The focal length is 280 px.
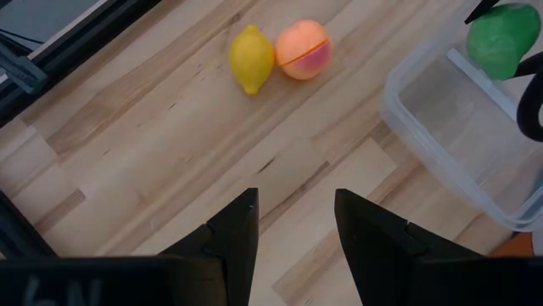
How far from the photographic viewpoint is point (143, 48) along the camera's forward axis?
280mm

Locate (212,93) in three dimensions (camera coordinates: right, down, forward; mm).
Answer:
(-62, -63, 280)

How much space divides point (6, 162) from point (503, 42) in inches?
18.14

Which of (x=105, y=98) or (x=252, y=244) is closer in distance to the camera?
(x=252, y=244)

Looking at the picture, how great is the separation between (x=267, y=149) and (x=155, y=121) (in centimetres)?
11.6

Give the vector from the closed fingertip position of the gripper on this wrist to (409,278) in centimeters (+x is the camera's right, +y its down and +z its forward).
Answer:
(1.9, 0.8, -5.1)

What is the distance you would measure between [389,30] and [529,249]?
0.267 meters

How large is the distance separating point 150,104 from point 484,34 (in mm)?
309

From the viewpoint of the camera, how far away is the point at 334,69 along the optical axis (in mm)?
288

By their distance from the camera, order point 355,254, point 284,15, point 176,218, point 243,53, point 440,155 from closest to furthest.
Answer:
point 355,254
point 440,155
point 243,53
point 176,218
point 284,15

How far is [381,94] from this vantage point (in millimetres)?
288

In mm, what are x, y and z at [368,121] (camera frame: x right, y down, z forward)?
(99, -36, 285)

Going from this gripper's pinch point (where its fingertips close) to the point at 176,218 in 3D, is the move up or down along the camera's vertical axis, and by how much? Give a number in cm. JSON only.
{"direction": "down", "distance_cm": 4.2}

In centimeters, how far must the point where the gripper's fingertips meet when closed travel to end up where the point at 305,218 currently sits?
17.1

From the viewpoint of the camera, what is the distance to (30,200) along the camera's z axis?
0.262 meters

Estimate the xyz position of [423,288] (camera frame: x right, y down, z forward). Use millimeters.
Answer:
(30, 27, 54)

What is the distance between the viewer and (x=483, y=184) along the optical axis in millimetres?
284

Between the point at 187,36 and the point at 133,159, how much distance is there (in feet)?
0.446

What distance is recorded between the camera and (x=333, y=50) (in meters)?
0.289

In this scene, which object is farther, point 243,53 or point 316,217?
point 316,217

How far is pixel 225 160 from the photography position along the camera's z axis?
0.275 meters

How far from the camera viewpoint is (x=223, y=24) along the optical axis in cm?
28.6

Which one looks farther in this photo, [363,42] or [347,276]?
[363,42]

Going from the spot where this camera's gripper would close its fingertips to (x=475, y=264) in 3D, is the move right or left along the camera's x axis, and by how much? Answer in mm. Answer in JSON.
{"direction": "right", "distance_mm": 21}

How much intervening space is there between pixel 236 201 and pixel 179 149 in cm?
19.9

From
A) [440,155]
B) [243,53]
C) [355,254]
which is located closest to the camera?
[355,254]

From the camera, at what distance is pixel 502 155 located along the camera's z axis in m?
0.288
